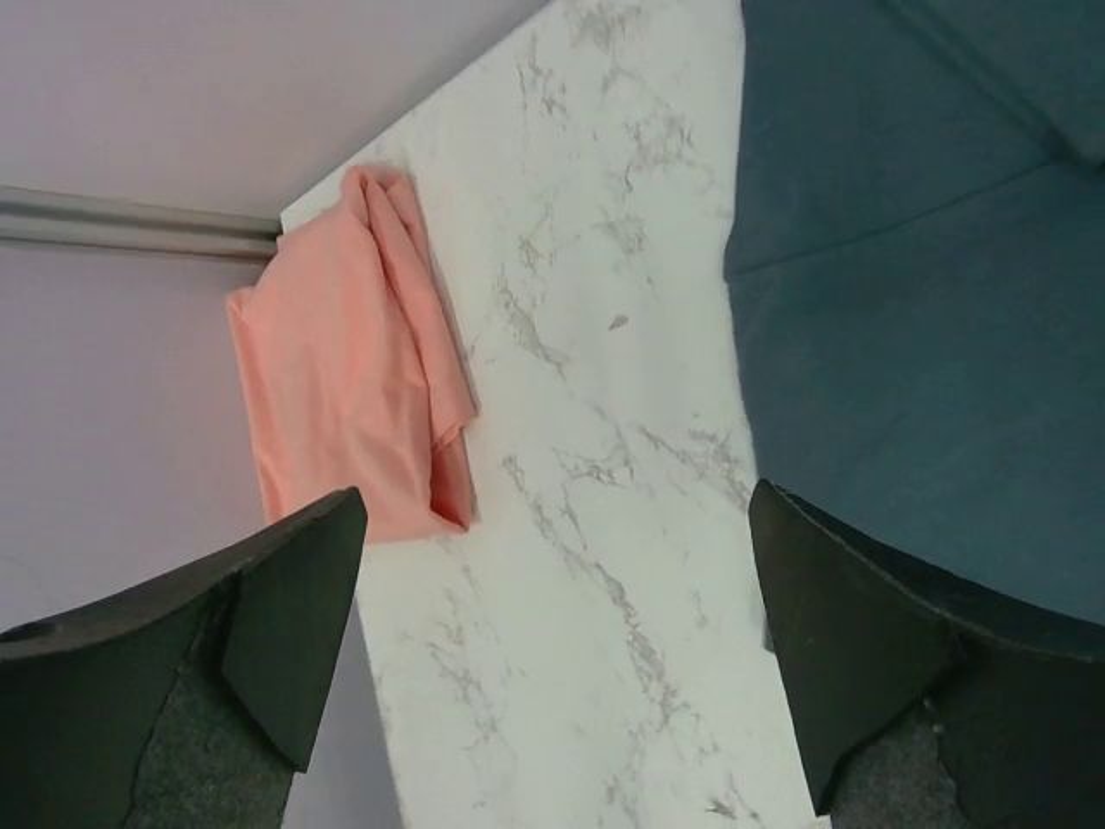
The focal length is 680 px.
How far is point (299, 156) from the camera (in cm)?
46.0
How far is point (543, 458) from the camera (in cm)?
38.4
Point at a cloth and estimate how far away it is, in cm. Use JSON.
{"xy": [358, 398], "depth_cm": 44.7}
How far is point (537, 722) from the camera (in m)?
0.411
